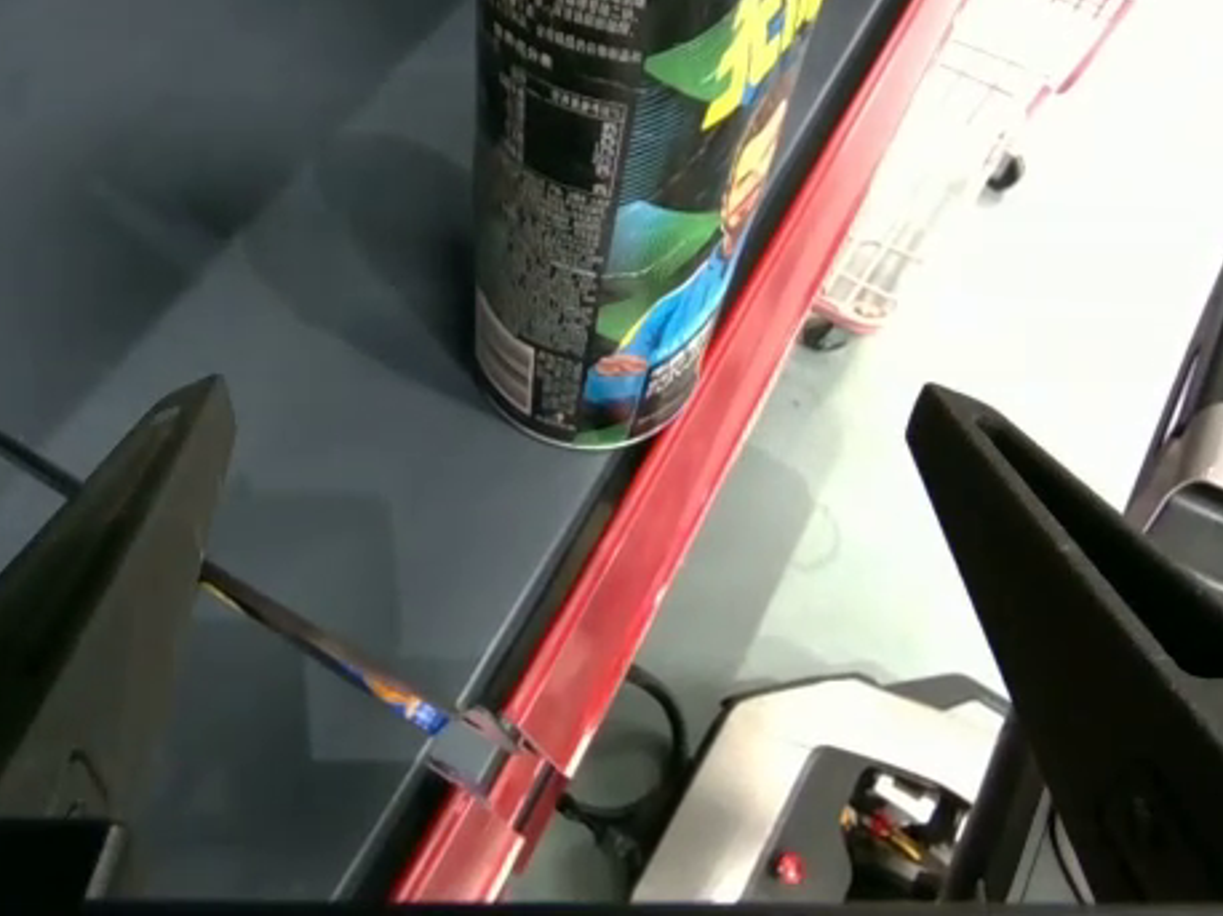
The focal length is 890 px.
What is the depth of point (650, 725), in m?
1.09
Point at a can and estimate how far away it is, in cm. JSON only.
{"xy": [639, 46], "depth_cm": 14.1}
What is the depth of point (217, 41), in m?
0.32
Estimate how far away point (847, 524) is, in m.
1.23
